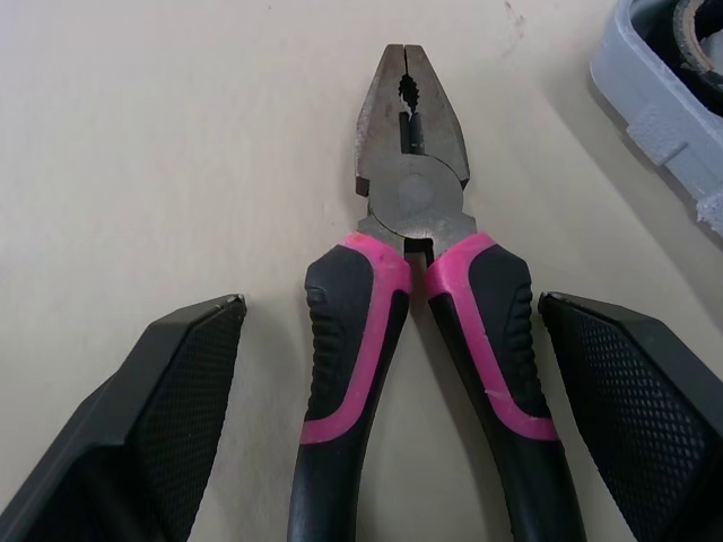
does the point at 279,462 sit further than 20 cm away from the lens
Nope
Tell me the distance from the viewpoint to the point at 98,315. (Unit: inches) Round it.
~4 in
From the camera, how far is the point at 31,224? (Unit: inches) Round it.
~4 in
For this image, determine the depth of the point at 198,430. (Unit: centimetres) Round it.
~7 cm
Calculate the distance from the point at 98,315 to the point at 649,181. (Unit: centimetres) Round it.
~14 cm
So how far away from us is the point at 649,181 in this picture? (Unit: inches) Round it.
~5 in
